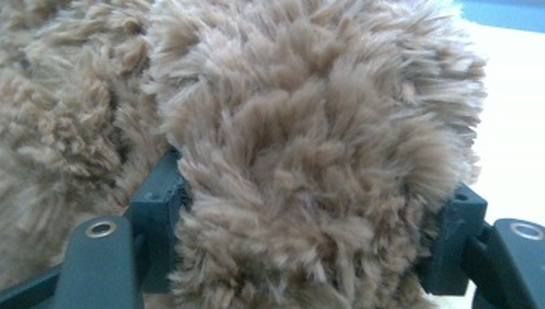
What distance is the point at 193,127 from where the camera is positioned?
2.98 inches

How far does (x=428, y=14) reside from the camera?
0.078 metres

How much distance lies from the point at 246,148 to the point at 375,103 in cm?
3.0

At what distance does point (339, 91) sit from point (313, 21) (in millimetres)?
18

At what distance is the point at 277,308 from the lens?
0.071 metres

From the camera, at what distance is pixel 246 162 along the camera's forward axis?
7.3 centimetres

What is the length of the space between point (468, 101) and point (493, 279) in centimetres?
3.8

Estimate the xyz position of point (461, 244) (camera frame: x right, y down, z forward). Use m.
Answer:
(0.042, 0.020, 0.073)

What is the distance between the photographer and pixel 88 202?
89 millimetres

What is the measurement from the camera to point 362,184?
0.072m

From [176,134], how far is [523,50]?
0.430 meters

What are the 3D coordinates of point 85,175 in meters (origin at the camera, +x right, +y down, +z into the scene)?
(-0.050, 0.006, 0.086)

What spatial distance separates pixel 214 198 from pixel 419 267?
50 mm

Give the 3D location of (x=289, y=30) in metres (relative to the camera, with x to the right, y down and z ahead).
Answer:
(0.004, -0.029, 0.075)

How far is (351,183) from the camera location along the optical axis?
0.071m

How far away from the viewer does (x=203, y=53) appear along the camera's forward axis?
76 millimetres

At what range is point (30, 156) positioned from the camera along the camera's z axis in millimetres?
83
